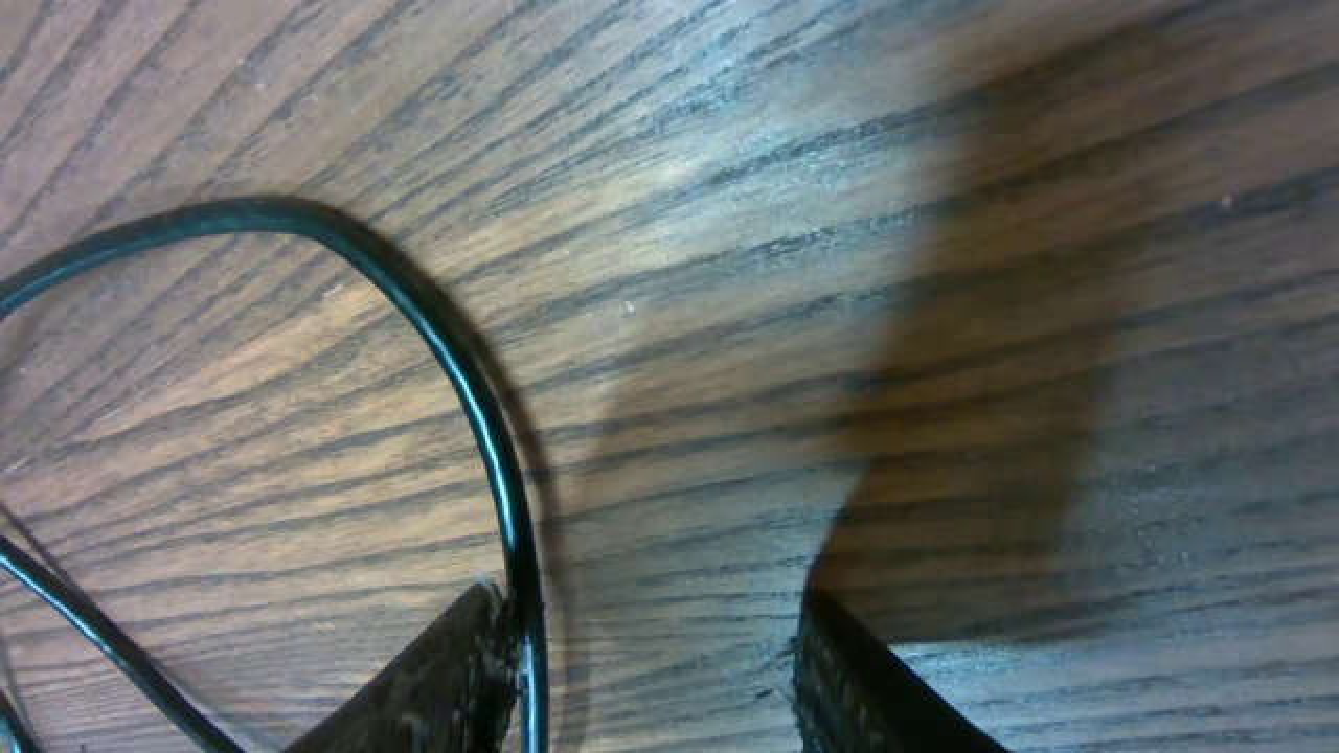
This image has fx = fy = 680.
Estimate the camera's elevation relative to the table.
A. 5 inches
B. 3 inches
B

